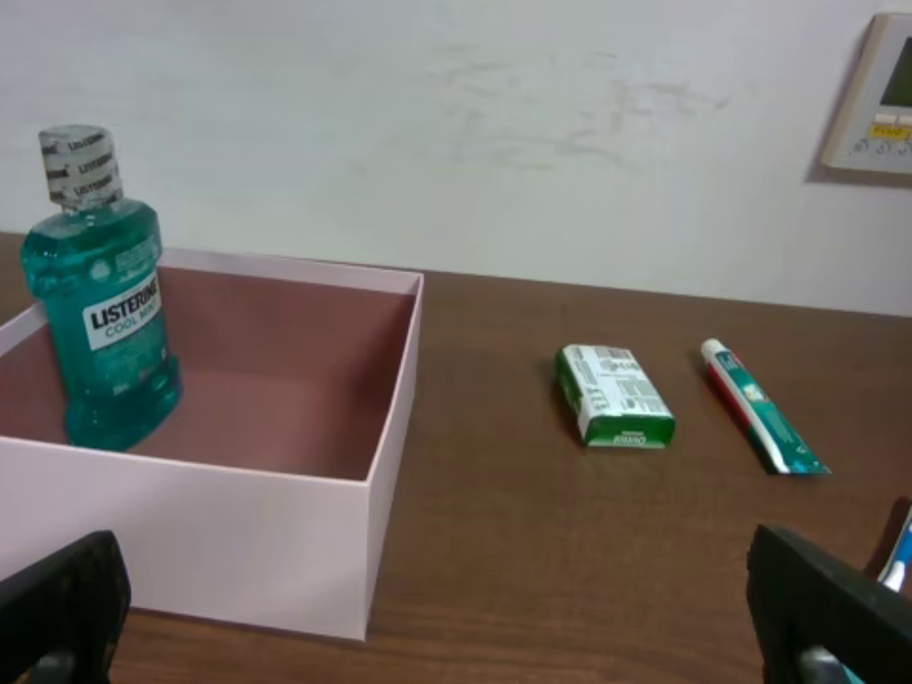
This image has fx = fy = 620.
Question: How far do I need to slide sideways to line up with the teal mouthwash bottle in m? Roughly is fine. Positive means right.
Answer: -0.16

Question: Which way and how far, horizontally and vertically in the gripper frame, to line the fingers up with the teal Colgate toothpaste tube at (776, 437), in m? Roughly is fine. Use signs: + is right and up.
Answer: [0.23, -0.15]

